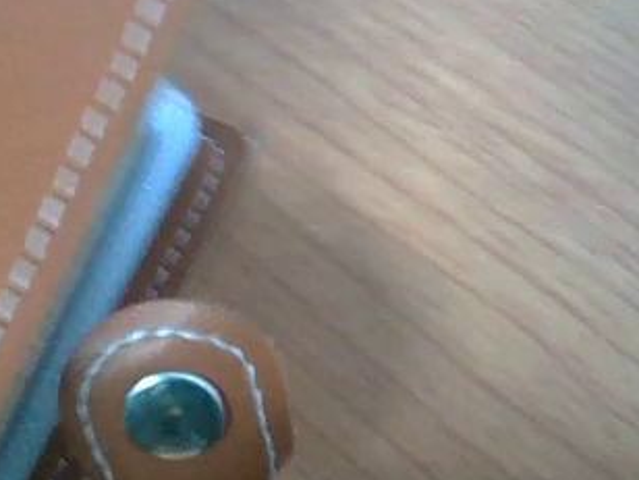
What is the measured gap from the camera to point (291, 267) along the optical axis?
0.109 meters

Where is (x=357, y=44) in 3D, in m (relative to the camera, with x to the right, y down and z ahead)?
(0.005, -0.028, 0.119)

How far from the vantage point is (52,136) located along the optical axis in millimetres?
71

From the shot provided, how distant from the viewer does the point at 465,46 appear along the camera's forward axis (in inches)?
4.72

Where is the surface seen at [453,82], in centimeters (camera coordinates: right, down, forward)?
(1.8, -2.2, 11.8)

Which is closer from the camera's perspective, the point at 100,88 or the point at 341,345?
the point at 100,88

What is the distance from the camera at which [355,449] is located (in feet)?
0.336

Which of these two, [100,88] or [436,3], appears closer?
[100,88]

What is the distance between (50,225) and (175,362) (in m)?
0.019

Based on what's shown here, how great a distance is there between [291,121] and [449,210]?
25 mm

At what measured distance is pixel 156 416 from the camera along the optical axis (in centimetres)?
7.9

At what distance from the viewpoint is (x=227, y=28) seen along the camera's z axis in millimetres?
119

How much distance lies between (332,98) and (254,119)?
1.1cm

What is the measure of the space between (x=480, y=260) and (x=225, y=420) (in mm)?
45

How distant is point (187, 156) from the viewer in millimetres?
111

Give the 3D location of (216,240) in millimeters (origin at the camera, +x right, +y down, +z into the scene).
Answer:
(-14, 0, 109)

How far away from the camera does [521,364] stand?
10.7cm

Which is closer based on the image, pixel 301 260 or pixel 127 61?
pixel 127 61

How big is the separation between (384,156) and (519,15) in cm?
2.9

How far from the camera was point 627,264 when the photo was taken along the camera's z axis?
11.2 cm

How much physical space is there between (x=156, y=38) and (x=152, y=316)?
0.088 ft
